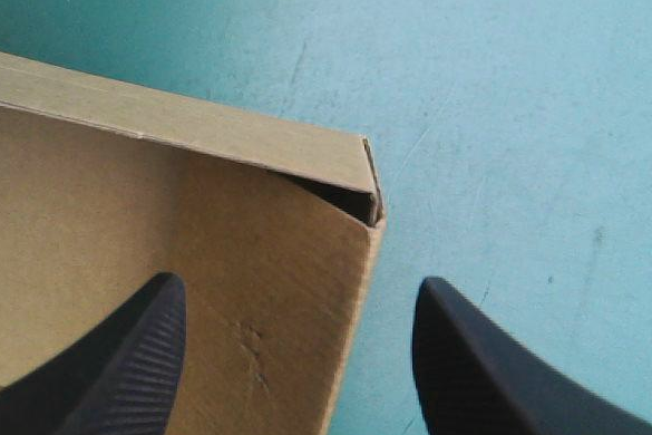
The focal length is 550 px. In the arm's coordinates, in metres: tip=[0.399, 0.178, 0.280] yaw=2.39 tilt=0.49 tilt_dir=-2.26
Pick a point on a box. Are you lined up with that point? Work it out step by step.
Box: pixel (86, 184)
Going straight down, the gripper lands at: (305, 270)
Gap right in the image ≈ -0.112 m
Gap up in the image ≈ 0.043 m
Image right, in the arm's axes = (cos(yaw), sin(yaw)) = (cos(2.39), sin(2.39)) = (-0.731, 0.683)
Image up, in the arm's axes = (-sin(yaw), cos(yaw)) = (-0.683, -0.731)
Move = gap right × image right + gap up × image up = -0.112 × (-0.731, 0.683) + 0.043 × (-0.683, -0.731) = (0.053, -0.108) m
New position = tip + move = (0.399, 0.178) + (0.053, -0.108) = (0.452, 0.070) m
Length of the move = √(0.053² + (-0.108)²) = 0.120 m
Lined up (within 0.02 m)? 0.120 ≥ 0.02, so no
